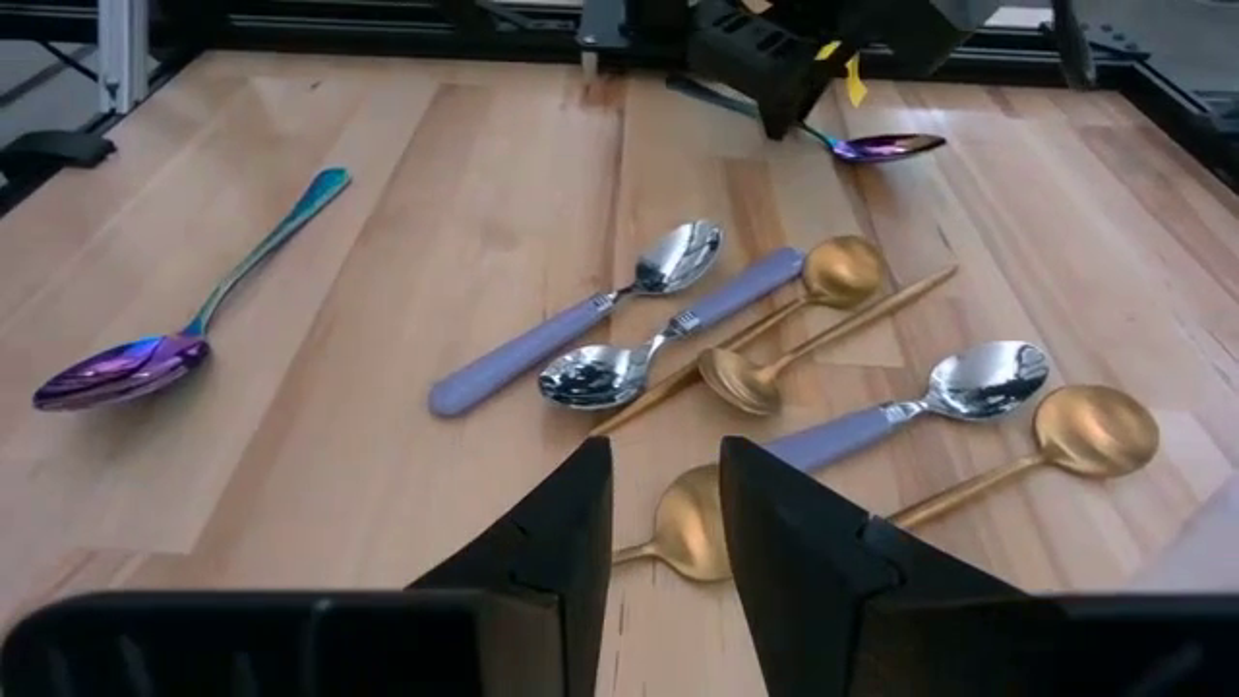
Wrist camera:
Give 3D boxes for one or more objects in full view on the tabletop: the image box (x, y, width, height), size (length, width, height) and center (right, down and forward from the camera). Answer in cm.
purple handled spoon: [428, 219, 296, 199], [16.2, 2.4, 1.7], [-1.3, -1.7, 28.5] cm

